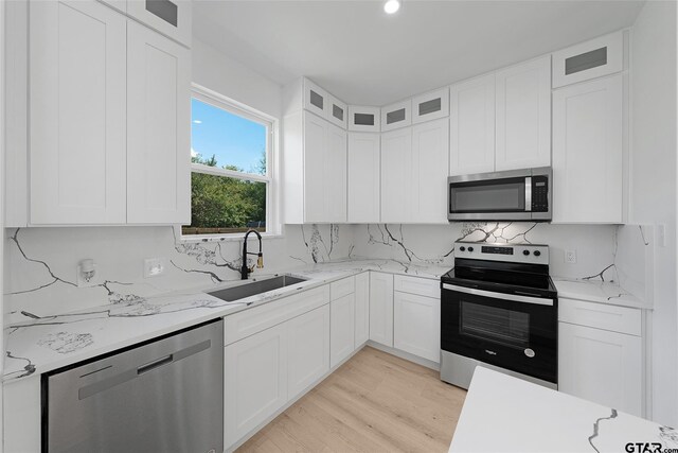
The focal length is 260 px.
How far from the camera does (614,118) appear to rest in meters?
1.88

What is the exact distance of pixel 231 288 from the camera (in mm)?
2014

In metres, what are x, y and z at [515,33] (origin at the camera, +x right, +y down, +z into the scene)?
(1.26, -1.38, 1.90)

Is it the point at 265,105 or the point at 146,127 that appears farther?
the point at 265,105

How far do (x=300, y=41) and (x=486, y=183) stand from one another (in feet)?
6.26

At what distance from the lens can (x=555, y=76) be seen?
208cm

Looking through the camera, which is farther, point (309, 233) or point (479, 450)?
point (309, 233)

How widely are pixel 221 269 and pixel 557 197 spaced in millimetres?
2706

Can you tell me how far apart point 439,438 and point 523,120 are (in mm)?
2467

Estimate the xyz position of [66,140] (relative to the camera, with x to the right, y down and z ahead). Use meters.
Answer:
(-1.17, -0.37, 1.14)

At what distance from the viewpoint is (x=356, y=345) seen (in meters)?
2.64

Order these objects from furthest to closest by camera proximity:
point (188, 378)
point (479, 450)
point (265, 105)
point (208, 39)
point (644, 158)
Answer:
1. point (265, 105)
2. point (208, 39)
3. point (644, 158)
4. point (188, 378)
5. point (479, 450)

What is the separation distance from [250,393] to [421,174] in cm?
238

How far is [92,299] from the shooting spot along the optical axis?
1.48m

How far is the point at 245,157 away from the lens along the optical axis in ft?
7.99

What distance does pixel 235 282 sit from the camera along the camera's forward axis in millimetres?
2100

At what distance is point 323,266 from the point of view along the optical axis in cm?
288

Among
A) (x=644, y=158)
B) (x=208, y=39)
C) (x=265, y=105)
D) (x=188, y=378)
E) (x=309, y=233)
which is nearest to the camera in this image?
(x=188, y=378)

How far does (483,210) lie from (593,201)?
2.35 feet

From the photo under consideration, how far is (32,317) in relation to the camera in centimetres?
129

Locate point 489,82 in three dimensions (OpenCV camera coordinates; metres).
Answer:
(1.35, -1.29, 2.37)

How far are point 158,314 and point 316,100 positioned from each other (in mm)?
2213

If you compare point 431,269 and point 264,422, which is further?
point 431,269
